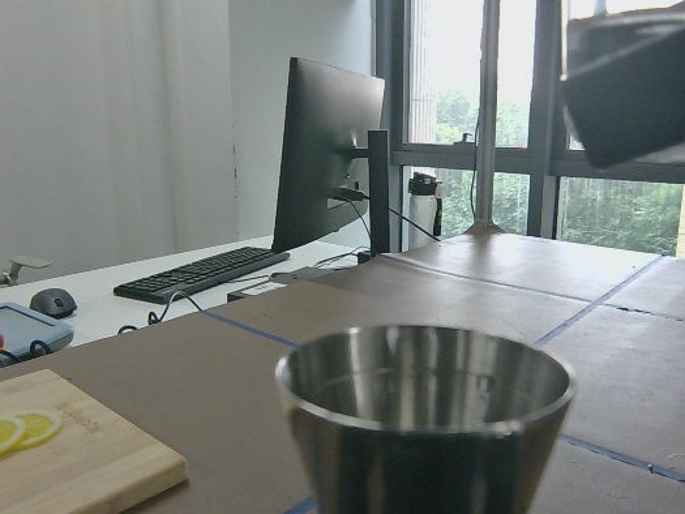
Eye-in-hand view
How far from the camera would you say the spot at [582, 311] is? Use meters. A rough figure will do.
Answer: 0.84 meters
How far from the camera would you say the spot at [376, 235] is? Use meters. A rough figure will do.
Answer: 1.23 meters
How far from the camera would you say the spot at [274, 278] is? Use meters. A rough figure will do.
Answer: 1.14 meters
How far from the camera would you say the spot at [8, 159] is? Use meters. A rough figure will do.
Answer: 2.43 meters
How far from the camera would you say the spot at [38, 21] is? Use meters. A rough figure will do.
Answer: 2.43 meters
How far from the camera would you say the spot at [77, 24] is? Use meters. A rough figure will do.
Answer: 2.55 meters
